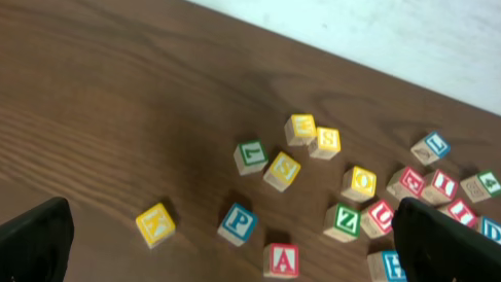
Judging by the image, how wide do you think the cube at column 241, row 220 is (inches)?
~1.2 in
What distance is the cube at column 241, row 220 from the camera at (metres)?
~0.356 m
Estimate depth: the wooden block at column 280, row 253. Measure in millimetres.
~345 mm
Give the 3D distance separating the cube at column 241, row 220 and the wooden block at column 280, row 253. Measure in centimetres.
~5.2 cm
